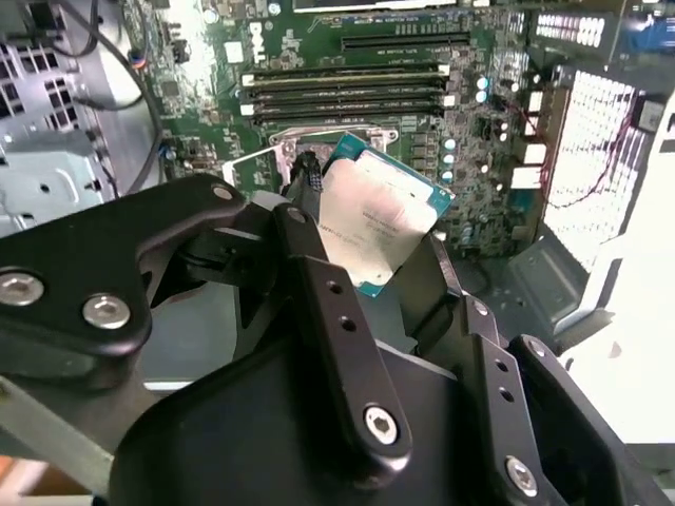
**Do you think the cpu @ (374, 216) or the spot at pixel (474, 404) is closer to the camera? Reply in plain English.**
Of the spot at pixel (474, 404) and the cpu @ (374, 216), the one nearer the lens is the spot at pixel (474, 404).

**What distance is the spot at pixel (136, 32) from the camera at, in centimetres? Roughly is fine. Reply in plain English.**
Relative to the camera, the spot at pixel (136, 32) sits at a depth of 30 centimetres.

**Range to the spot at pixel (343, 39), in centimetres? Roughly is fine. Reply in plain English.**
The depth of the spot at pixel (343, 39) is 30 centimetres.

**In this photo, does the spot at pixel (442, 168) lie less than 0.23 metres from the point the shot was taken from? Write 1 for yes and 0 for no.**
0

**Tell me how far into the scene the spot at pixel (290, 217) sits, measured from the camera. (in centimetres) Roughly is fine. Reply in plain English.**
The range from the camera to the spot at pixel (290, 217) is 11 centimetres.

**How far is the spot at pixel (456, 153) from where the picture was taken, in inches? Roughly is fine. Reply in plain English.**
From the viewpoint of this photo, the spot at pixel (456, 153) is 13 inches away.

